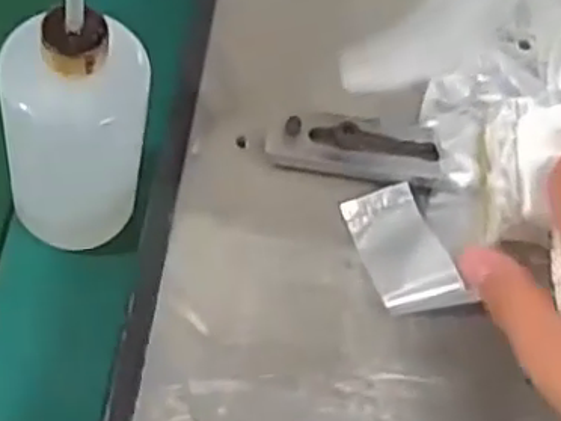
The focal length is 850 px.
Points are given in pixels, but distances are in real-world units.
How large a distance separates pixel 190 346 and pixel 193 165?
9.8cm

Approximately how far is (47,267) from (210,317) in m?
0.124

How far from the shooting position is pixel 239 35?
1.576 ft

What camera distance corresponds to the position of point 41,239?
0.470 metres

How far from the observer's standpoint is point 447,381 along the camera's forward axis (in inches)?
15.95

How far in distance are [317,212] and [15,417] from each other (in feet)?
0.629

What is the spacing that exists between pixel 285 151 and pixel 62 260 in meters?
0.146

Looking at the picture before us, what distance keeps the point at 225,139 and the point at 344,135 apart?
2.45 inches

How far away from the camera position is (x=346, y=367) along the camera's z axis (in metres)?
0.398

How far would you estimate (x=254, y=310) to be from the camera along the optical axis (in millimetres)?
404

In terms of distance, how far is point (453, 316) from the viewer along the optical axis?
419 mm

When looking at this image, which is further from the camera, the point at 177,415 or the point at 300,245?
the point at 300,245

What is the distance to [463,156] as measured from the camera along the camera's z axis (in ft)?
1.415

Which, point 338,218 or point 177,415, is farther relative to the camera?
point 338,218

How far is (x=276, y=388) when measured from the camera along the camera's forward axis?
38.7 centimetres

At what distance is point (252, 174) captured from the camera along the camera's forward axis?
43.8 centimetres

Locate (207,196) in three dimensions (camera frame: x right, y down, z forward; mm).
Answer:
(-38, -7, 425)

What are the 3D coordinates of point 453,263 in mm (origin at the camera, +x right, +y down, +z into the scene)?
(77, 24, 407)

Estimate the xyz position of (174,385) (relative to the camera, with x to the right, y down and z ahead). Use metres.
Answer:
(-0.048, 0.078, 0.374)

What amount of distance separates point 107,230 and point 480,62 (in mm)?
227
